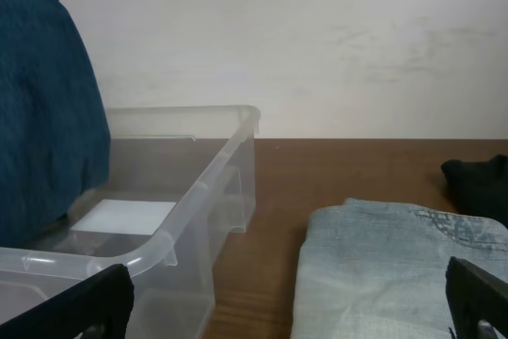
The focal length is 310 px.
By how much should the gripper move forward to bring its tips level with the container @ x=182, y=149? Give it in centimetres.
It's 33.5 cm.
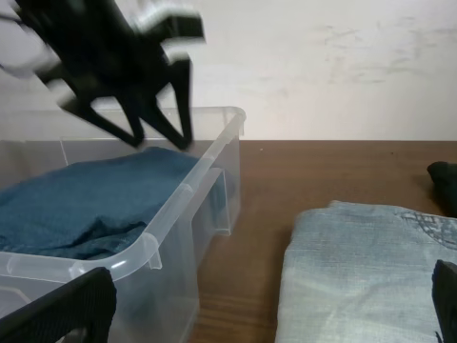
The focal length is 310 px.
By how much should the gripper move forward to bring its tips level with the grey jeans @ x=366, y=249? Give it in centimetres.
It's 14.9 cm.
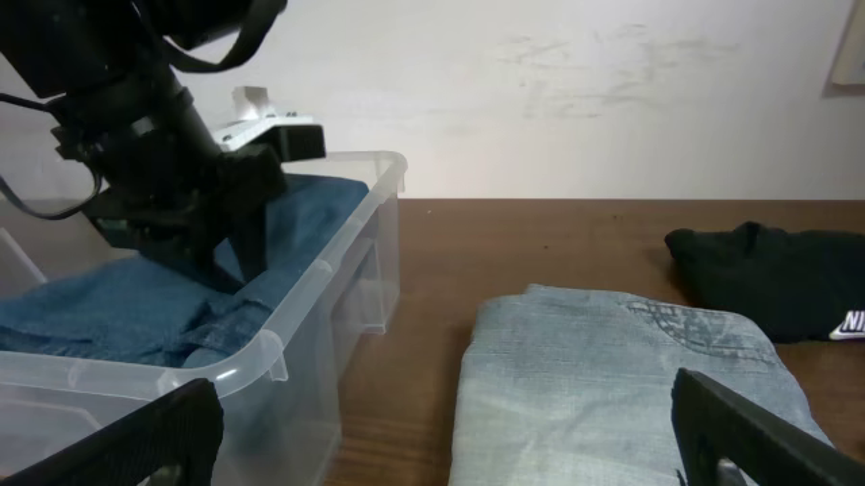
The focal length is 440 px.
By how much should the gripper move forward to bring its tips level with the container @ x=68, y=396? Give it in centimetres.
It's 7.8 cm.
